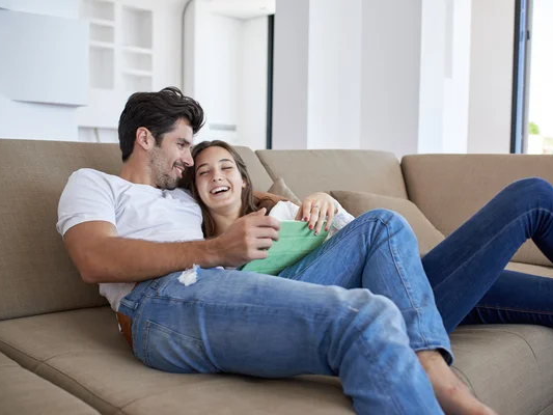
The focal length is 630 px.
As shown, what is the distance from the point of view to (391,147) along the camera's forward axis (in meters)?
4.28

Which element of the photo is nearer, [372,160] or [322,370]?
[322,370]

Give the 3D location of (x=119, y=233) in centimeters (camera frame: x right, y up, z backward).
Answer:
(-37, -6, -151)

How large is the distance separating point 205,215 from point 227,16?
6498 mm

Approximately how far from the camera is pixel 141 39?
7363 mm

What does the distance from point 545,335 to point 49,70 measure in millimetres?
3857

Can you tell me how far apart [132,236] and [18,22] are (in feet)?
11.0

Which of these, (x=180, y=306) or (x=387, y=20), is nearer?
(x=180, y=306)

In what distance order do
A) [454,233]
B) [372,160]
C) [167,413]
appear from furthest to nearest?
[372,160] > [454,233] > [167,413]

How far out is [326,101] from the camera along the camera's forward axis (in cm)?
456

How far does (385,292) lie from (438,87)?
10.9 ft

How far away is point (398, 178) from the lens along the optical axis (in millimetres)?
2869

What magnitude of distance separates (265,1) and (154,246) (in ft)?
20.5

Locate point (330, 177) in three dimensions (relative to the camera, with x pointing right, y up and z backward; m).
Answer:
(0.22, 0.12, -2.54)

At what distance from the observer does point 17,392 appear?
110cm

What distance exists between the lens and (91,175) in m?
1.52

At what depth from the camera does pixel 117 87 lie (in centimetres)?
693

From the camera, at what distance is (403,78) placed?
4.19 meters

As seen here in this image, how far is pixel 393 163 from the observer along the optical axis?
292 centimetres

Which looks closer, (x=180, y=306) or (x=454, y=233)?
(x=180, y=306)

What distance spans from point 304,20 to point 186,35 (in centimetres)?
338

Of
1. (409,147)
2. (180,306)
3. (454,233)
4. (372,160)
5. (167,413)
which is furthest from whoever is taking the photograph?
(409,147)

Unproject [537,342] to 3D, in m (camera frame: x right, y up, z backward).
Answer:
(0.64, -0.33, -1.55)
